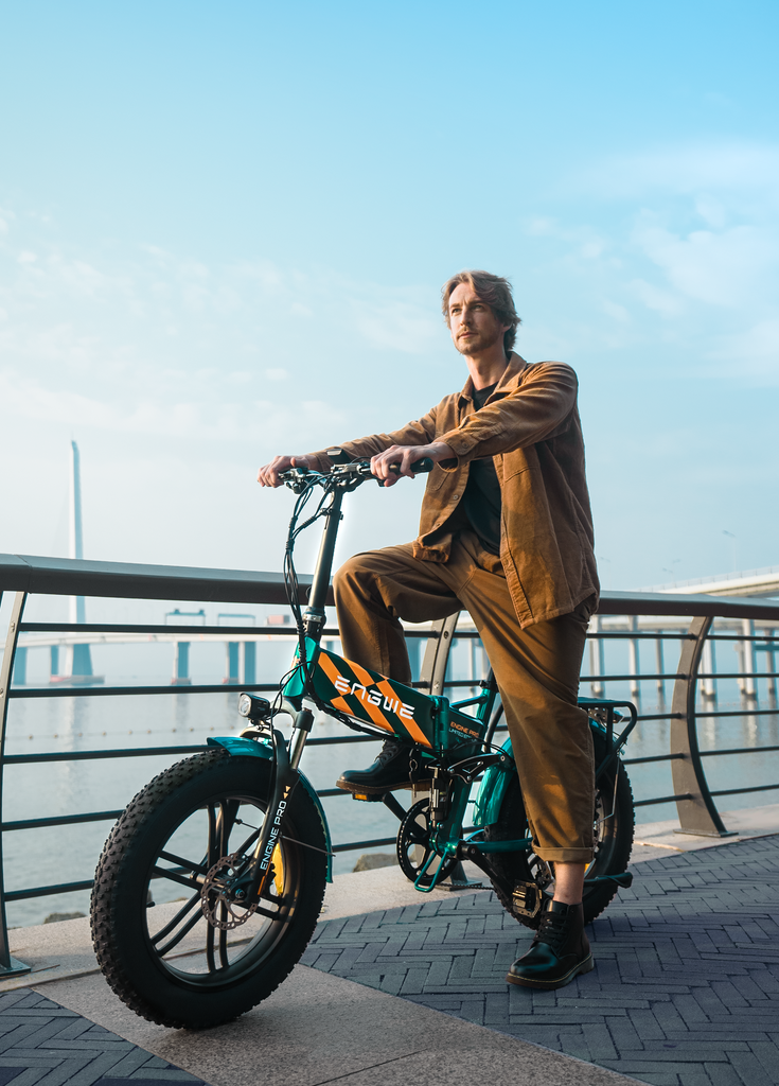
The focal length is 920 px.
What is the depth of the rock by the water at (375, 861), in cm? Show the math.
Edges: (352, 867), (397, 860)
Physical span ≈ 37.5 cm
Span in the image = √((397 − 352)² + (867 − 860)²) = 46 px
Depth = focal length × physical span / span in the image = 920 × 37.5 / 46 = 750.0 cm
